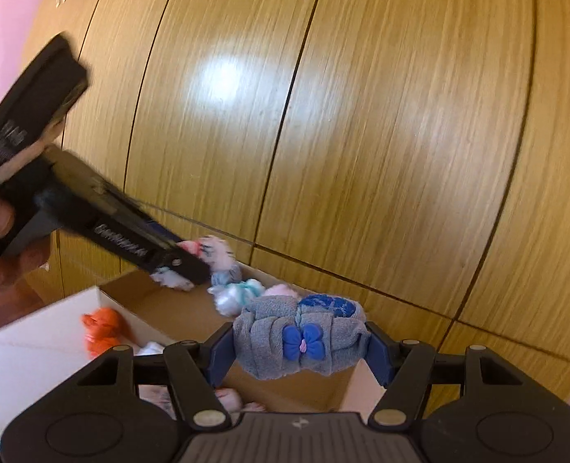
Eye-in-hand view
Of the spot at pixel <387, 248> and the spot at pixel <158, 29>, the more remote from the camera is the spot at pixel <158, 29>.
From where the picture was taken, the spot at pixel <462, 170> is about 35 centimeters away.
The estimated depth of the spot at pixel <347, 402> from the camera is 29 centimeters.
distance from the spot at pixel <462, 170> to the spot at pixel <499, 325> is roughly 23 centimeters
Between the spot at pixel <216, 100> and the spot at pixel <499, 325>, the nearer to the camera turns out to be the spot at pixel <499, 325>.
